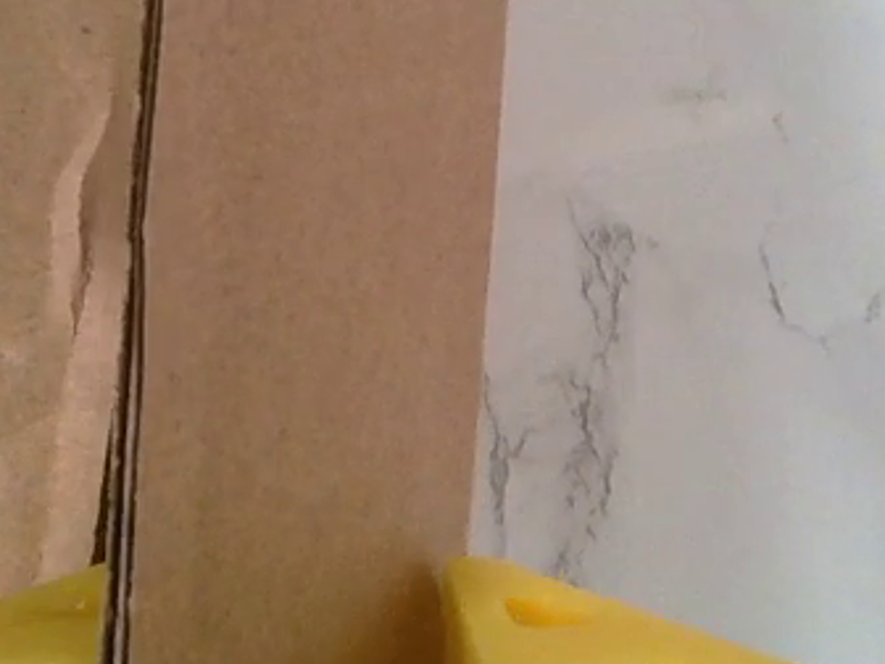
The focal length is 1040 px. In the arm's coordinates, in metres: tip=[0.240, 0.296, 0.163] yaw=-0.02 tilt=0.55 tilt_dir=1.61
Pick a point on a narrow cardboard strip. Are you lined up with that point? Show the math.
Narrow cardboard strip: pixel (320, 93)
Going straight down, the gripper lands at: (311, 606)
Offset right in the picture ≈ 0.000 m
Offset up in the picture ≈ 0.044 m
Picture right, in the arm's axes = (cos(yaw), sin(yaw)) = (cos(-0.02), sin(-0.02)) = (1.000, -0.020)
Picture up, in the arm's axes = (-sin(yaw), cos(yaw)) = (0.020, 1.000)
Move = offset right × picture right + offset up × picture up = 0.000 × (1.000, -0.020) + 0.044 × (0.020, 1.000) = (0.001, 0.044) m
Goal = tip + move = (0.240, 0.296) + (0.001, 0.044) = (0.241, 0.340) m
Length of the move = √(0.001² + 0.044²) = 0.044 m
Lined up (within 0.02 m)? 0.044 ≥ 0.02, so no
